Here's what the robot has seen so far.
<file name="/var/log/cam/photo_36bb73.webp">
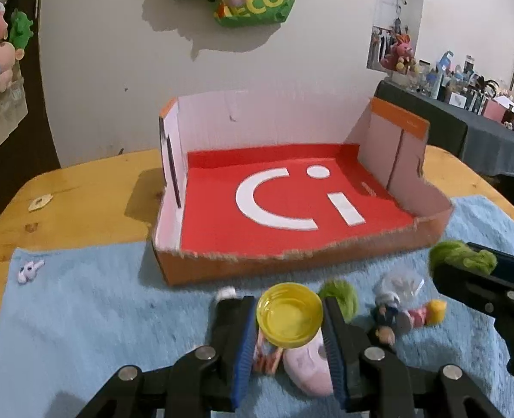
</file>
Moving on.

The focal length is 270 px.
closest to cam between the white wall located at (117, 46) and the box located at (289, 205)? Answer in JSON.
{"estimate": "box"}
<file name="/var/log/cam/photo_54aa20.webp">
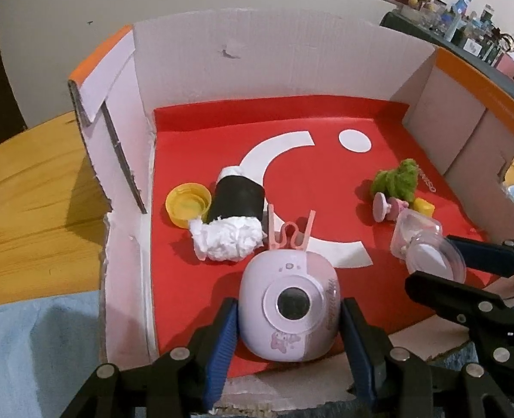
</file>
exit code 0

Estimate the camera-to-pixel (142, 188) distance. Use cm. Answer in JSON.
{"estimate_cm": 16.6}
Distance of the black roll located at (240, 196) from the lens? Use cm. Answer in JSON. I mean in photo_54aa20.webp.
{"estimate_cm": 15.9}
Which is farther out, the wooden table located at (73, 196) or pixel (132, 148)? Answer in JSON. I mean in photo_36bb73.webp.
{"estimate": "pixel (132, 148)"}
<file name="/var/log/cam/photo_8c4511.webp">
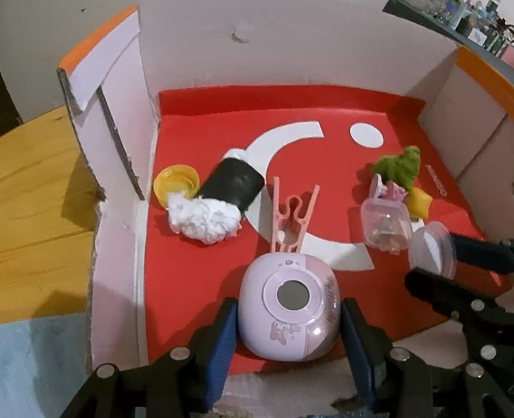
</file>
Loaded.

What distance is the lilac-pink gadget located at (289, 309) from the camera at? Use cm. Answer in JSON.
{"estimate_cm": 9.8}
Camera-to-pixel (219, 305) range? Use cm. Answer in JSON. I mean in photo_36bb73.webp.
{"estimate_cm": 17.5}
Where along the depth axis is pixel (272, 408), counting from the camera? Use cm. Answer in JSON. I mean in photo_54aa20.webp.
{"estimate_cm": 7.4}
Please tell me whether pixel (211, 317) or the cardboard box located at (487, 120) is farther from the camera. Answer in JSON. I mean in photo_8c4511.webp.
{"estimate": "cardboard box located at (487, 120)"}
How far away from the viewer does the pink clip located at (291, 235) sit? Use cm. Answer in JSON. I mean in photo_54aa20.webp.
{"estimate_cm": 15.2}
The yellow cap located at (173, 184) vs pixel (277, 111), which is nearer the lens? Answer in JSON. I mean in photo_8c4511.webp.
{"estimate": "yellow cap located at (173, 184)"}
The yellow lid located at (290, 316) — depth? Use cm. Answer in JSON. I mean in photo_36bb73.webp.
{"estimate_cm": 10.9}
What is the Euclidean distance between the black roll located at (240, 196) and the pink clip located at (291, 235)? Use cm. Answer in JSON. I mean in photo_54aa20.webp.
{"estimate_cm": 3.9}
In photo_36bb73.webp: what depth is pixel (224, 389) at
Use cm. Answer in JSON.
{"estimate_cm": 6.4}
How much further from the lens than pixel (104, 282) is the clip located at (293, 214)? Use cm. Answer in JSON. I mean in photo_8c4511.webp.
{"estimate_cm": 5.6}
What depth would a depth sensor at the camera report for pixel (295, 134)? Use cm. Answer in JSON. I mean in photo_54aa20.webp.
{"estimate_cm": 22.9}
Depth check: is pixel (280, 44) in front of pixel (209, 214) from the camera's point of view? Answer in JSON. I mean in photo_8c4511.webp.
{"estimate": false}
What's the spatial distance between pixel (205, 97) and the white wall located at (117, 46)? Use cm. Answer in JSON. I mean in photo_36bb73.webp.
{"estimate_cm": 110.9}
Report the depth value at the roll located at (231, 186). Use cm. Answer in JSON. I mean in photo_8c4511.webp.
{"estimate_cm": 15.0}
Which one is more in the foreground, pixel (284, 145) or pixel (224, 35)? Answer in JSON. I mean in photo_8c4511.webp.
{"estimate": "pixel (224, 35)"}
